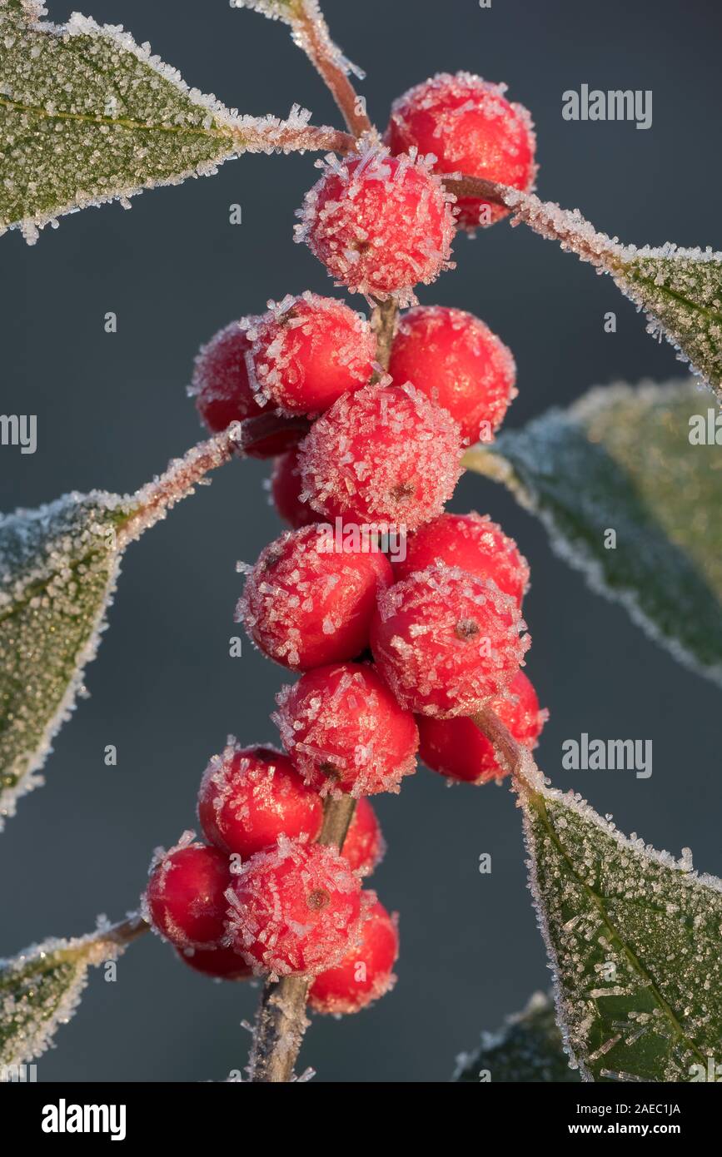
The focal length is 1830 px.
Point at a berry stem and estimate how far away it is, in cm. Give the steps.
Pixel: (291, 990)
Endpoints: (265, 1082), (344, 795)
Size in the image = sqrt((344 - 265)^2 + (1082 - 795)^2) = 298 px
Real size ≈ 1.4 cm
Distance = focal length * real size / size in the image = 1830 * 1.4 / 298 = 8.6 cm
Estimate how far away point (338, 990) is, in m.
0.098
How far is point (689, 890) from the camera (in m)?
0.088
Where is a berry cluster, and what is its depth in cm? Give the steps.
Pixel: (354, 587)
Endpoints: (312, 1003), (437, 80)
Size in the image = sqrt((437 - 312)^2 + (1003 - 80)^2) = 931 px
Real size ≈ 4.6 cm
Distance = focal length * real size / size in the image = 1830 * 4.6 / 931 = 9.0 cm
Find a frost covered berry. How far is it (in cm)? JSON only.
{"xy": [382, 459], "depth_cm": 8.8}
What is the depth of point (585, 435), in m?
0.128
